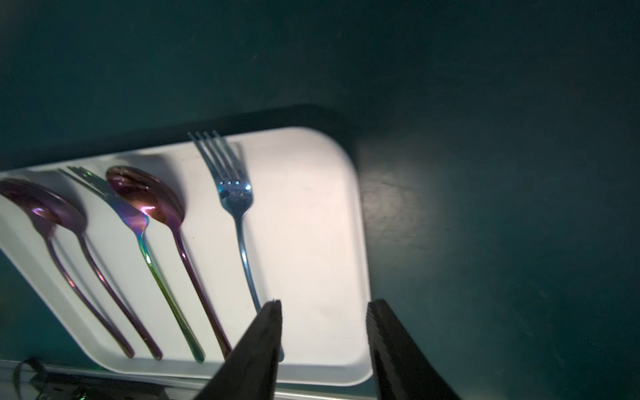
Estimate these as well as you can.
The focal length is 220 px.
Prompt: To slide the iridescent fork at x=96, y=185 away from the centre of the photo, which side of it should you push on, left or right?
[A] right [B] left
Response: [A]

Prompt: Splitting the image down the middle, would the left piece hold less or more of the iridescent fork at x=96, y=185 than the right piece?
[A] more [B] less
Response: [A]

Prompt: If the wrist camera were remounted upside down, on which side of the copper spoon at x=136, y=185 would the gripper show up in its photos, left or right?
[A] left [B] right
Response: [A]

